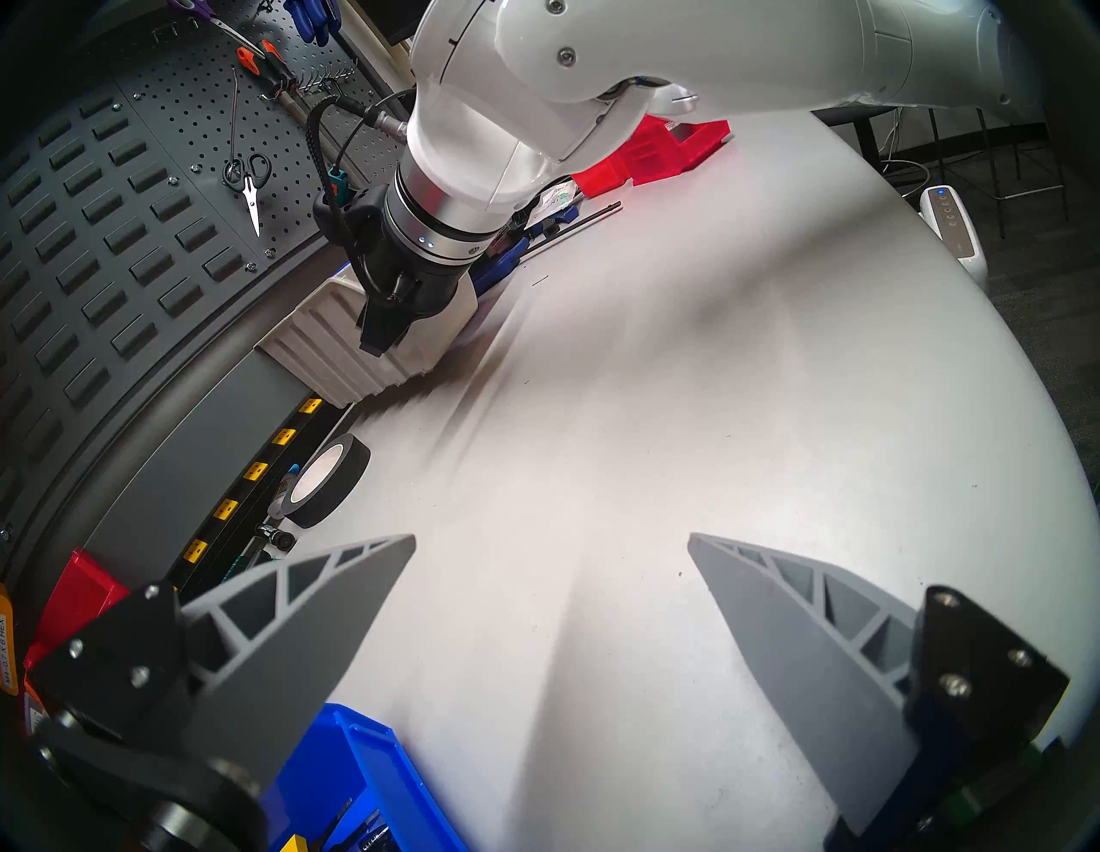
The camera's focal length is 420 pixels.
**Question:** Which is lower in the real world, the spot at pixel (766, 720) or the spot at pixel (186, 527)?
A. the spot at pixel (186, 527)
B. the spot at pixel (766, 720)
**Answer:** B. the spot at pixel (766, 720)

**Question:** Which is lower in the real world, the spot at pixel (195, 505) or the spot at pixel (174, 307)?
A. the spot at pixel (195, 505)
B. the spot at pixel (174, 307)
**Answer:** A. the spot at pixel (195, 505)

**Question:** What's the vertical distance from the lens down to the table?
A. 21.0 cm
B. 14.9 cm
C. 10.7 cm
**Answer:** B. 14.9 cm

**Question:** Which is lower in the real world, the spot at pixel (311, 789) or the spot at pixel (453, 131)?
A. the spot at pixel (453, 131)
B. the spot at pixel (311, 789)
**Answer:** B. the spot at pixel (311, 789)

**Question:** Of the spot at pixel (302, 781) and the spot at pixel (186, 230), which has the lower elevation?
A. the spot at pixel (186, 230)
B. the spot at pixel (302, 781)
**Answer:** B. the spot at pixel (302, 781)

